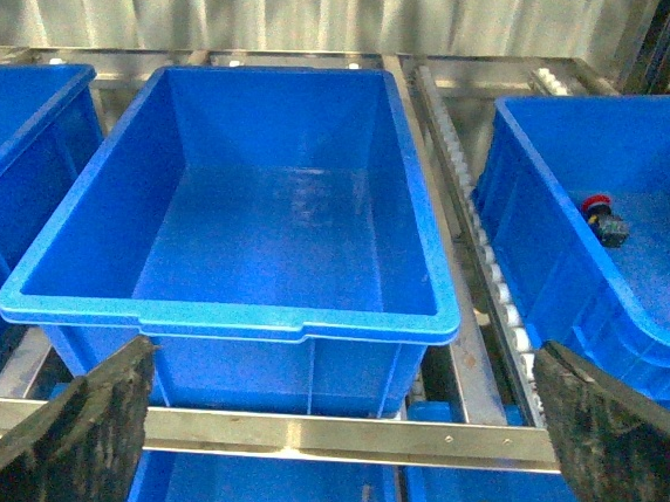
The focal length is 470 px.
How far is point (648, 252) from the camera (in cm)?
65.9
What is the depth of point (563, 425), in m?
0.087
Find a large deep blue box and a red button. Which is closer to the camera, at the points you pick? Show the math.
Large deep blue box: pixel (228, 196), depth ≈ 74.0 cm
Red button: pixel (603, 220), depth ≈ 66.1 cm
Depths: 66.1 < 74.0
Closer to the camera: red button
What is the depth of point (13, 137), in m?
0.544
